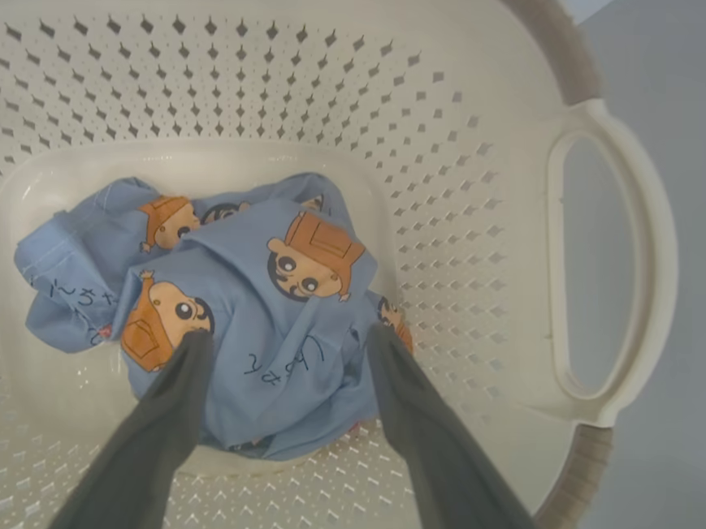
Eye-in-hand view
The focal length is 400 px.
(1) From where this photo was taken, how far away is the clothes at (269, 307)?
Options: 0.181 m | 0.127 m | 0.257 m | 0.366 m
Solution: 0.181 m
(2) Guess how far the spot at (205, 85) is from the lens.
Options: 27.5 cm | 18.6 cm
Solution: 18.6 cm
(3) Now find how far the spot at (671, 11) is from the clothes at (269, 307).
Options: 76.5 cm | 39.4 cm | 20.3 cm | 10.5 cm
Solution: 39.4 cm
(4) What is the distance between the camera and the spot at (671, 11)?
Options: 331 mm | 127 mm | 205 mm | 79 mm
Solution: 331 mm
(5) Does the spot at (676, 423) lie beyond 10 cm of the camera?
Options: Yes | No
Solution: Yes
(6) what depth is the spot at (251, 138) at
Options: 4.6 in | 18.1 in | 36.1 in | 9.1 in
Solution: 9.1 in
